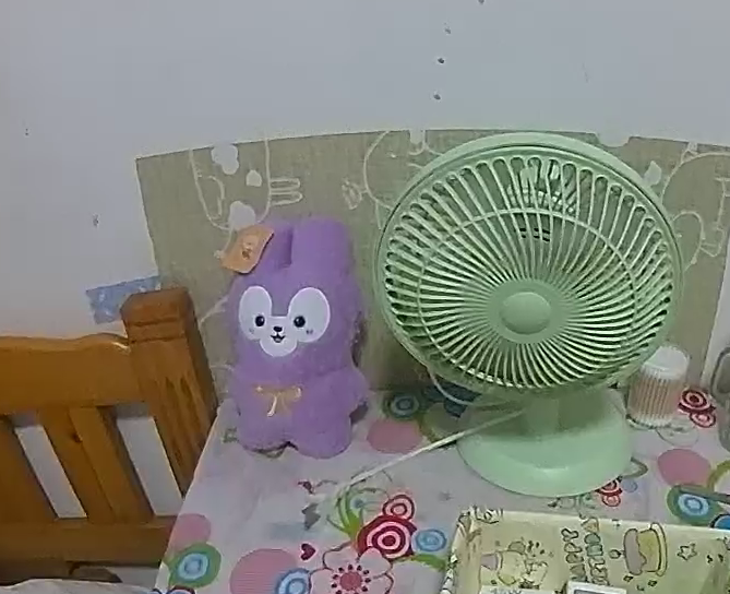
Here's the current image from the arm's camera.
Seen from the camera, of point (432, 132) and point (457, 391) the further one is point (457, 391).
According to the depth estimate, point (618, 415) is 63.1 centimetres from the camera.
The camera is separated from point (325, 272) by 63.1 centimetres.
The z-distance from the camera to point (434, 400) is 71.8 centimetres.
